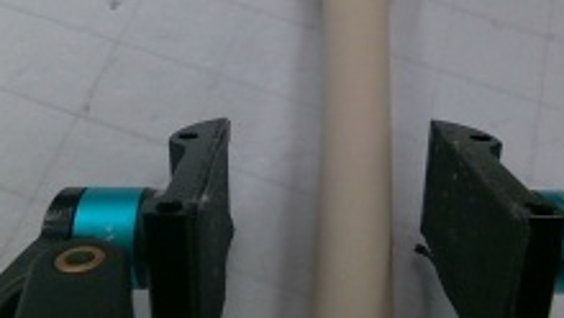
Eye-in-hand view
### Depth-wise, which is further back, pixel x=375, y=111 or pixel x=180, y=47?
A. pixel x=180, y=47
B. pixel x=375, y=111
A

### Estimate how far from the lens pixel x=278, y=60 is.
A. 13 cm
B. 27 cm
A

### How far away from the viewer does pixel x=319, y=224 sit?
A. 25 cm
B. 16 cm
C. 11 cm
D. 7 cm
C

### Pixel x=365, y=311 nearer to the lens than pixel x=244, y=98?
A. No
B. Yes
B

### Tell me the distance from the viewpoint to pixel x=260, y=16.
A. 13 cm
B. 57 cm
C. 27 cm
D. 6 cm
A

### Next, the distance between pixel x=260, y=16 and pixel x=375, y=111.
A. 4 cm
B. 1 cm
C. 2 cm
A

